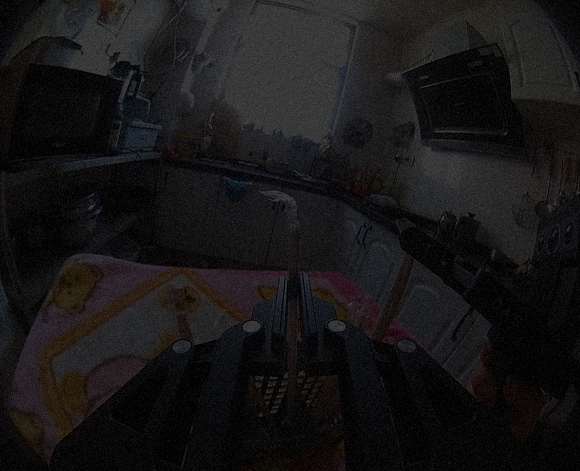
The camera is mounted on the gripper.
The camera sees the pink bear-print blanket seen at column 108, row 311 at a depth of 29 centimetres.
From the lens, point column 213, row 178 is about 136 centimetres away.
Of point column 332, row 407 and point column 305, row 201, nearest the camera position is point column 332, row 407.
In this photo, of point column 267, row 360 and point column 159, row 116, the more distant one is point column 159, row 116.
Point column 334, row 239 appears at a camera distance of 155 centimetres.
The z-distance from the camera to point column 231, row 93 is 175 centimetres.
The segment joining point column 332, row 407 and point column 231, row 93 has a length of 224 centimetres.
